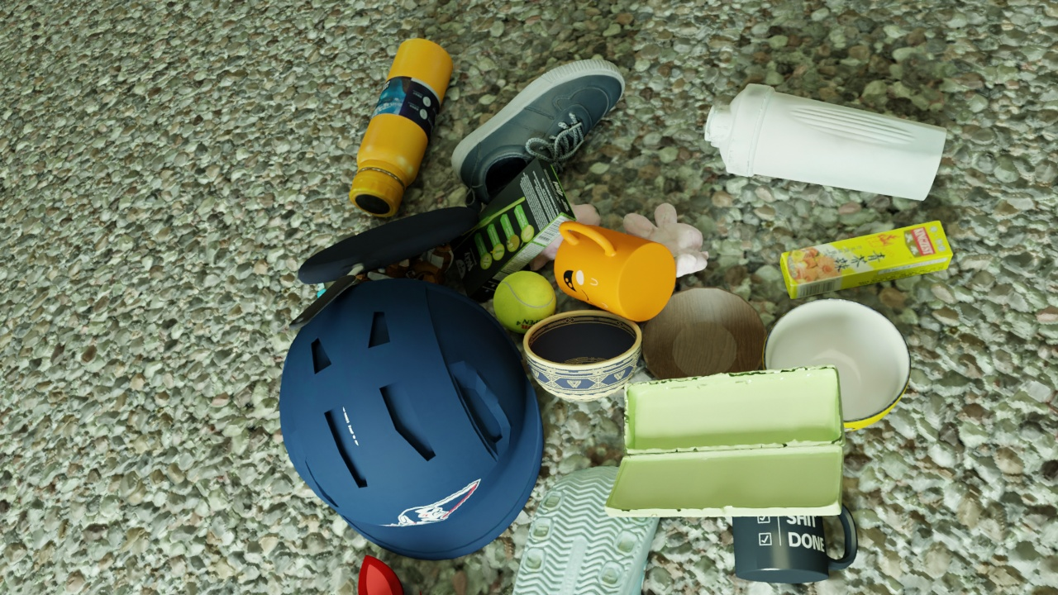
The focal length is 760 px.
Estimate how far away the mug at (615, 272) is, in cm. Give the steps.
Opposite edges: (555, 255), (674, 288)
True span across the line of sight ~ 12.1 cm
Span in pixels = sqrt((674 - 555)**2 + (288 - 255)**2) = 123 px
Depth = focal length * true span / span in pixels = 760 * 12.1 / 123 = 74.8 cm
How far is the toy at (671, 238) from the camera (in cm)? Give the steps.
Opposite edges: (633, 213), (699, 271)
True span across the line of sight ~ 9.2 cm
Span in pixels = sqrt((699 - 633)**2 + (271 - 213)**2) = 88 px
Depth = focal length * true span / span in pixels = 760 * 9.2 / 88 = 79.5 cm
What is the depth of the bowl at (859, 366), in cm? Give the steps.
Opposite edges: (786, 313), (899, 400)
True span across the line of sight ~ 12.6 cm
Span in pixels = sqrt((899 - 786)**2 + (400 - 313)**2) = 143 px
Depth = focal length * true span / span in pixels = 760 * 12.6 / 143 = 67.0 cm
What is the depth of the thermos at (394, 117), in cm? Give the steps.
Opposite edges: (431, 41), (369, 214)
True span across the line of sight ~ 23.2 cm
Span in pixels = sqrt((431 - 369)**2 + (214 - 41)**2) = 184 px
Depth = focal length * true span / span in pixels = 760 * 23.2 / 184 = 95.8 cm
